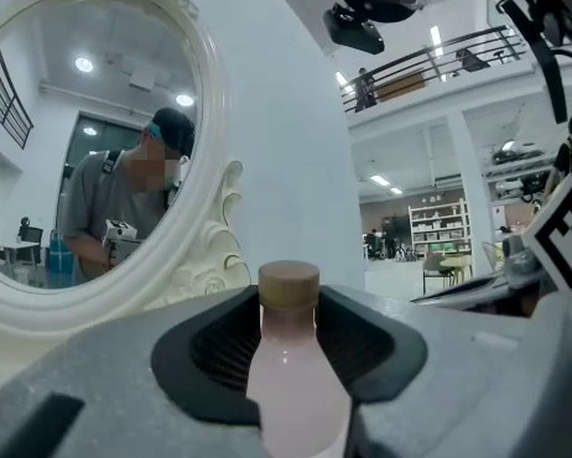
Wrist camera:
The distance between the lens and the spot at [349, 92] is 295 cm.
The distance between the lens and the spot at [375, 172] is 460 cm.
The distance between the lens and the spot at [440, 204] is 500 cm.
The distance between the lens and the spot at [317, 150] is 63 cm.
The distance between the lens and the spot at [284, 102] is 50 cm.
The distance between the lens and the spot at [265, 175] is 43 cm.
